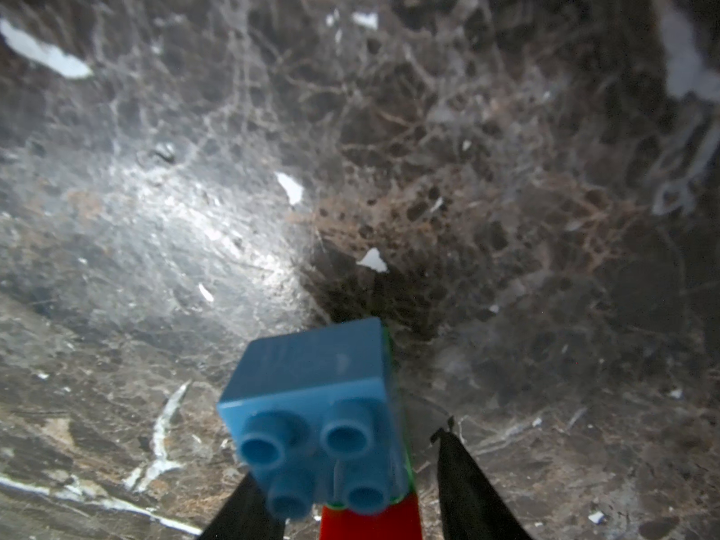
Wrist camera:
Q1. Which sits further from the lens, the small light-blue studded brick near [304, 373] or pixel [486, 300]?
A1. pixel [486, 300]

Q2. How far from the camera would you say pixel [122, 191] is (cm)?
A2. ~7.9 cm

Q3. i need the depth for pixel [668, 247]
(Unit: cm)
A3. ~8.2 cm

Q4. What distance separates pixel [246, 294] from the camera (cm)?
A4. ~9.0 cm

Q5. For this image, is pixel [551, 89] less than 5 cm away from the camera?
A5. no

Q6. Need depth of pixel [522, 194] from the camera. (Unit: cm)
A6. ~7.7 cm

